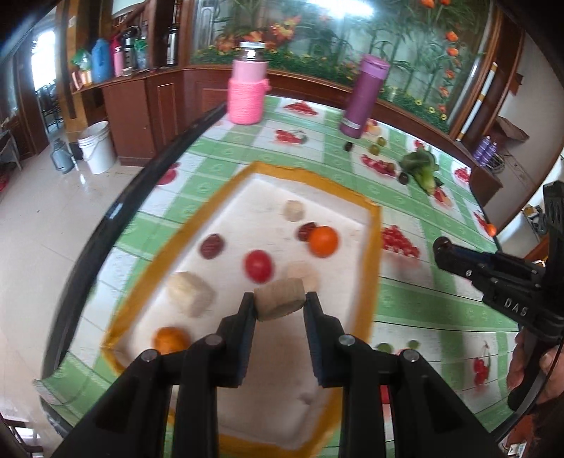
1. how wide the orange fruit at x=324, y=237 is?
1.3 inches
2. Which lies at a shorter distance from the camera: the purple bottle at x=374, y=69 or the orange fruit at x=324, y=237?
the orange fruit
